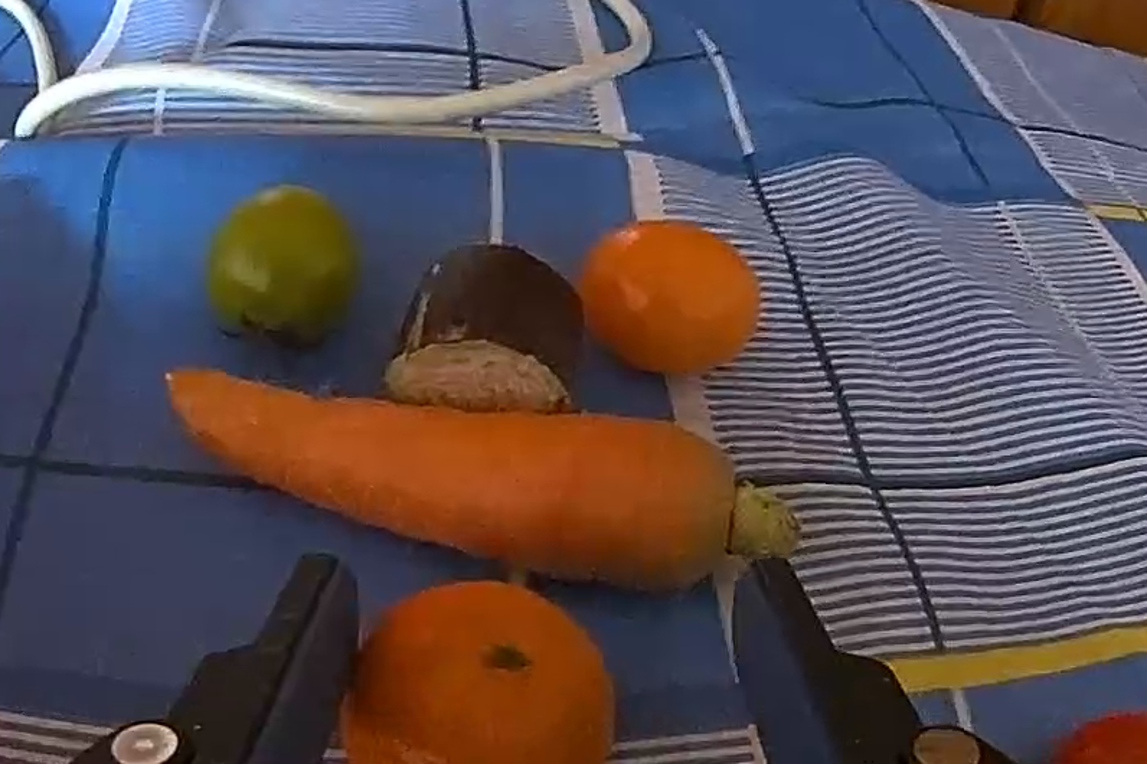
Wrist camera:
- Is pulling the carrot located at (577, 498) to the right in the photo a way to move it away from the red tomato located at (1128, 751)?
A. yes
B. no
- B
- Does the red tomato located at (1128, 751) appear somewhere other than left of the photo's centre?
A. yes
B. no
- A
